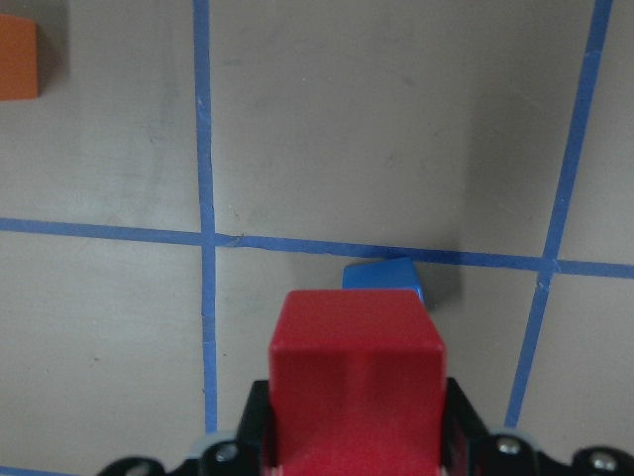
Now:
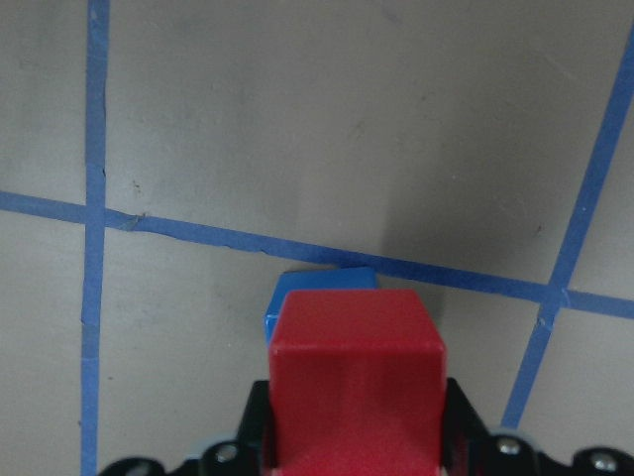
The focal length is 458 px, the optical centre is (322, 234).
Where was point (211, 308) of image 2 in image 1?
hidden
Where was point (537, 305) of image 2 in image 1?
[536, 273]
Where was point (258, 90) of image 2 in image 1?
[317, 141]
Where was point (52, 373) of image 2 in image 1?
[182, 355]
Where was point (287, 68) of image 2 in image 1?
[337, 124]
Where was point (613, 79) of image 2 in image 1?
[573, 106]
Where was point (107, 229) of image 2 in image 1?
[217, 247]
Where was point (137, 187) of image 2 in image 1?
[237, 216]
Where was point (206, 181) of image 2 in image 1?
[285, 207]
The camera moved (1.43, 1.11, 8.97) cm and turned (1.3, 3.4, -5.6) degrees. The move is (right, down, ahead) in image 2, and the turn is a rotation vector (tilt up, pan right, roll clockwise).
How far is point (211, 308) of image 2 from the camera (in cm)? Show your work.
Same point in image 1: hidden, so can't triangulate
Estimated depth ≈ 24.6 cm
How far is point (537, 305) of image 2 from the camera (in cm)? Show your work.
Same point in image 1: (536, 273)
Lens distortion: small
Corrected for the turn = (536, 273) rotated by (-1.3, -3.4, 5.6) degrees = (499, 301)
Parallax in x = 499 - 537 = -38 px
Pixels from centre = 499 - 322 = 177 px
Depth = (focal length · move right - pixels from centre · move ahead) / parallax = (458 · 1.43 - 177 · 8.97) / (-38) = (654.94 - 1587.69) / (-38) = -932.75 / (-38) = 24.5 cm
